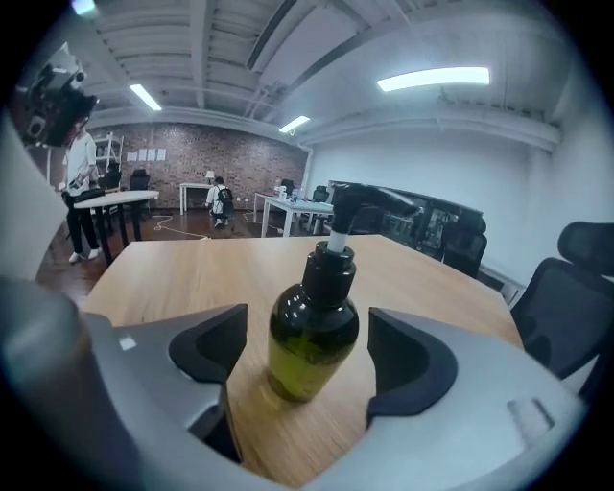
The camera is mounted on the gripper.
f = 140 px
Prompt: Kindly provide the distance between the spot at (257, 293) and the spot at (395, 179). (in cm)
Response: The distance is about 278.3 cm.

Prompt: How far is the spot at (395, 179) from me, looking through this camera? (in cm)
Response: Somewhere near 217.8 cm.

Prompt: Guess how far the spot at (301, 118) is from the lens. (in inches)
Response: About 82.2 in from the camera.

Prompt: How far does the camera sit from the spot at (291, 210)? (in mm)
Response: Its depth is about 1466 mm.

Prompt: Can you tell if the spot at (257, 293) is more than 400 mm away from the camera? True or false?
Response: False

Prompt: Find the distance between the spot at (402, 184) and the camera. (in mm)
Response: Maybe 2093 mm.

